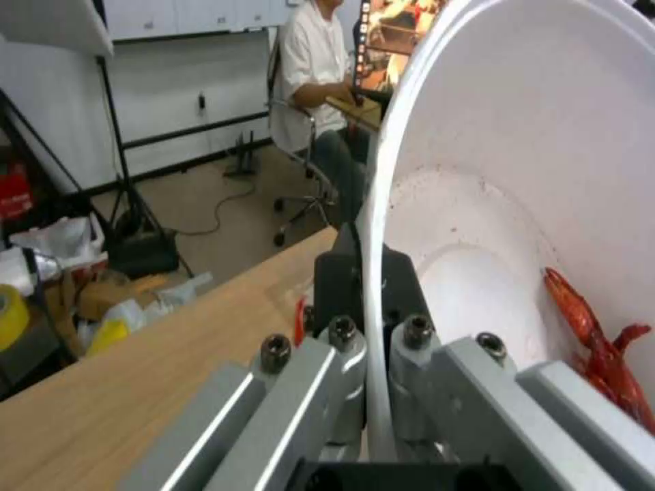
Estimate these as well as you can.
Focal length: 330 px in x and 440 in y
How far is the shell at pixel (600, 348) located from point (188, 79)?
About 9.7 feet
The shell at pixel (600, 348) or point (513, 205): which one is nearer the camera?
The shell at pixel (600, 348)
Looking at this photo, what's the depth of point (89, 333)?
About 4.7 feet
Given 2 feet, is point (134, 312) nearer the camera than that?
No
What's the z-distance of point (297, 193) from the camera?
About 9.2 feet
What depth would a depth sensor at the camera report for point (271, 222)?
About 8.1 feet
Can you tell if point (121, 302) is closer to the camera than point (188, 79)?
Yes
